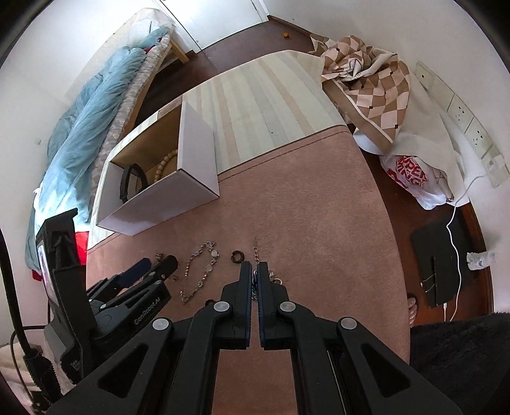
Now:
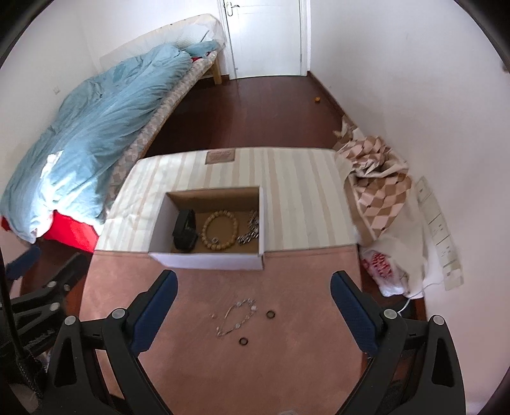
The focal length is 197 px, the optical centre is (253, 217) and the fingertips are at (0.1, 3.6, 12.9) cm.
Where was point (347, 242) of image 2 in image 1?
[331, 124]
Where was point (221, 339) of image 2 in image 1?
[188, 306]
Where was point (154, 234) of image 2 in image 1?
[100, 204]
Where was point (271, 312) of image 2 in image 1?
[238, 253]
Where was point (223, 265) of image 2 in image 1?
[162, 204]
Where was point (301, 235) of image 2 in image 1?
[261, 138]
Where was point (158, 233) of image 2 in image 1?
[106, 202]
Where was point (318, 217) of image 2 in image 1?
[280, 109]
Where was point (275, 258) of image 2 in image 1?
[232, 176]
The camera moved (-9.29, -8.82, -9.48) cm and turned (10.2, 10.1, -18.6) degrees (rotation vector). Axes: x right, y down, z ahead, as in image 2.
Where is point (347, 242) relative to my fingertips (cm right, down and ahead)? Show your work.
In image 1: (331, 124)
Lens distortion: too large to triangulate
Estimated depth ≈ 32.6 cm
Right of the camera ≈ 17.1 cm
Down from the camera ≈ 4.6 cm
Offset = (right, down, depth) - fingertips = (17.1, 4.6, 32.6) - (0.1, 3.6, 12.9) = (17.0, 1.0, 19.7) cm
Would closing now pinch that exact spot? no
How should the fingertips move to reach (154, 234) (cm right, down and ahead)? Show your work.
In image 1: (100, 204)
Lens distortion: too large to triangulate
Estimated depth ≈ 29.2 cm
Right of the camera ≈ -16.2 cm
Down from the camera ≈ 2.8 cm
Offset = (right, down, depth) - fingertips = (-16.2, 2.8, 29.2) - (0.1, 3.6, 12.9) = (-16.3, -0.8, 16.3) cm
Would closing now pinch that exact spot? no
